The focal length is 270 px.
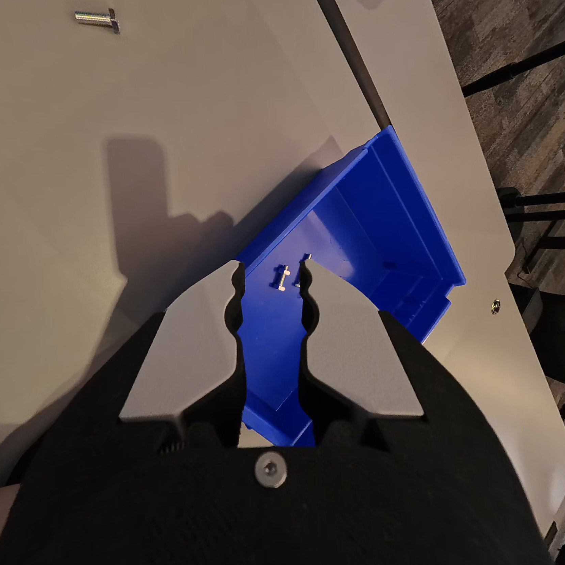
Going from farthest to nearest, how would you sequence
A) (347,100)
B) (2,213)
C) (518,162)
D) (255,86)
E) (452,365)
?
(518,162), (452,365), (347,100), (255,86), (2,213)

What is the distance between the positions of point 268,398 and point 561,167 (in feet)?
9.33

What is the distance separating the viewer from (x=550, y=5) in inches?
67.55

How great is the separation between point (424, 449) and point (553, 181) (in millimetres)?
2859

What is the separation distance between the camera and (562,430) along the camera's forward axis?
3.054 feet

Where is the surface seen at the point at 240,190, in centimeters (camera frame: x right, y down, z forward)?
(-4.7, -10.3, 29.9)

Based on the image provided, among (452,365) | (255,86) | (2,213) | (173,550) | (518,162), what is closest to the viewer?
(173,550)

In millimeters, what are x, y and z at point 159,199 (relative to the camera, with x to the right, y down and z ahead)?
(-122, -82, 264)

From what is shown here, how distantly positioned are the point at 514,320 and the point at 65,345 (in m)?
0.88

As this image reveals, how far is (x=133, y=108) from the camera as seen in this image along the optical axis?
0.796 feet

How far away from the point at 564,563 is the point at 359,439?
1.75 metres

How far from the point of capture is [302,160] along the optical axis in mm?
327

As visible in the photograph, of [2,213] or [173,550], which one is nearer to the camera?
[173,550]

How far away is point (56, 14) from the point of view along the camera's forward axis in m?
0.21

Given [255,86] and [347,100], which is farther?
[347,100]

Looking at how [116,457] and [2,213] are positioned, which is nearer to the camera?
[116,457]

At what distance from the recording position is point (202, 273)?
11.58 inches

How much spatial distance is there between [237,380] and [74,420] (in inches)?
1.47

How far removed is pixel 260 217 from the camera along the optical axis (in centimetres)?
31.4

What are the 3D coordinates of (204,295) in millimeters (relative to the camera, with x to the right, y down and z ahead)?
(-30, 4, 103)

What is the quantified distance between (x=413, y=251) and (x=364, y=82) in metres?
0.23

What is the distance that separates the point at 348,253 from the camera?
1.240 ft

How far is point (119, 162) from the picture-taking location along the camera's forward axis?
24.4cm
